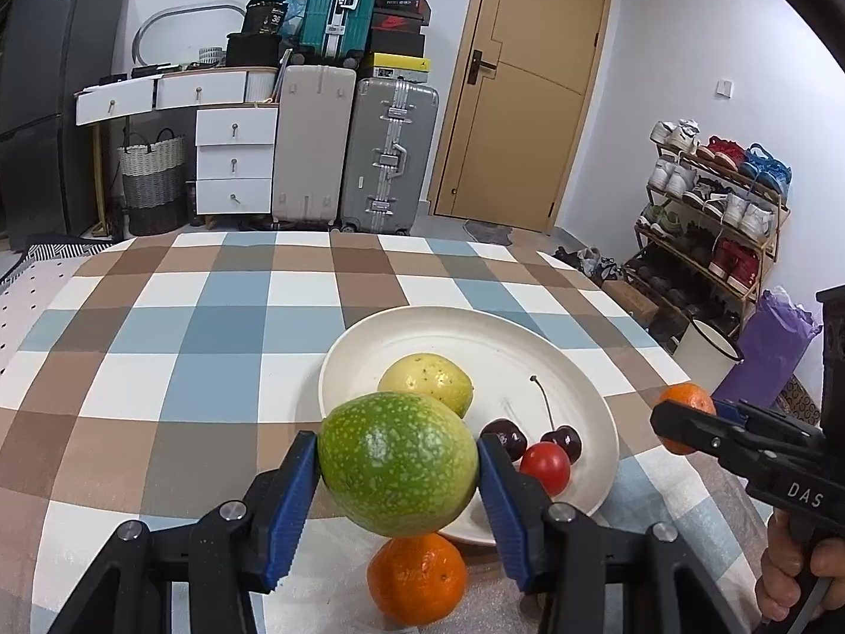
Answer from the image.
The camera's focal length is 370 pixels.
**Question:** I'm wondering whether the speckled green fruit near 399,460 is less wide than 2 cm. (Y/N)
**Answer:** N

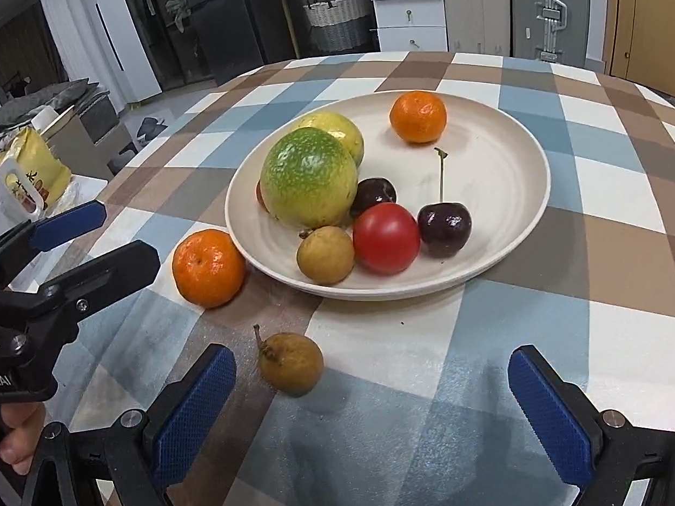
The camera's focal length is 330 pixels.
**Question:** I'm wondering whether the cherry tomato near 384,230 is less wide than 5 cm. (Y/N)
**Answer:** Y

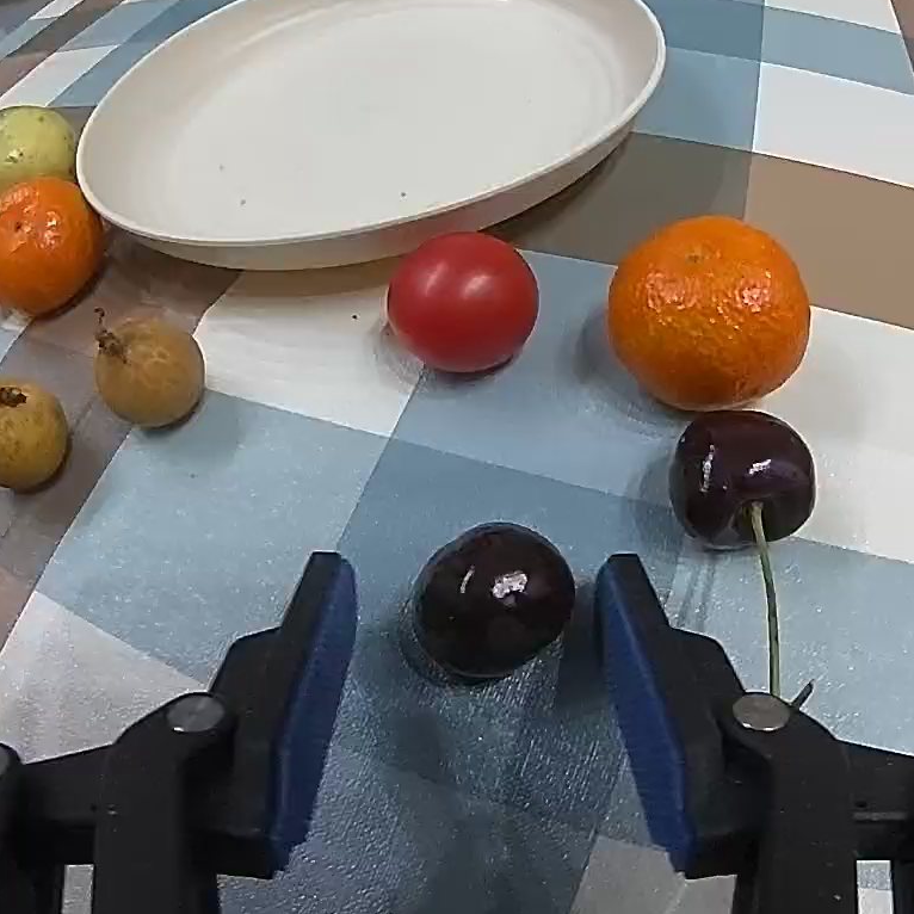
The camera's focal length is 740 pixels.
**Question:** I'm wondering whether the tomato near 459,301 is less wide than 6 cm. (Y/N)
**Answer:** Y

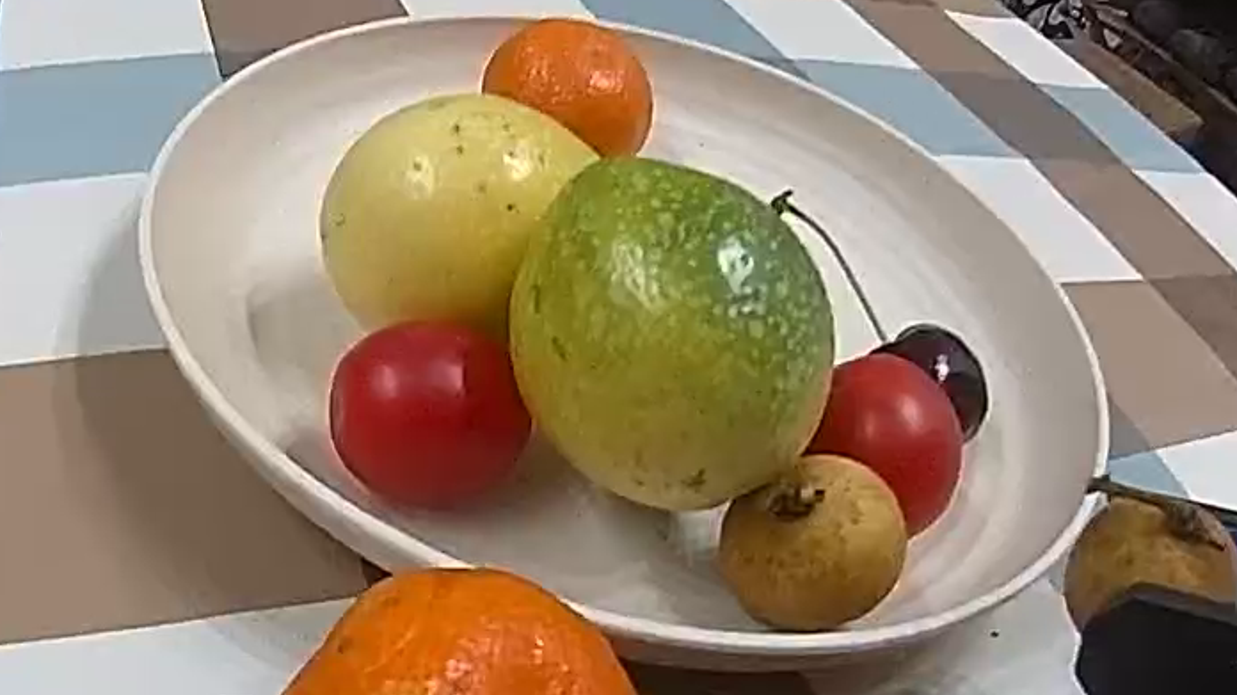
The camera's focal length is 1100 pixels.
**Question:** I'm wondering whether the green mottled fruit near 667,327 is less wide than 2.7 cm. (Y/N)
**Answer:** N

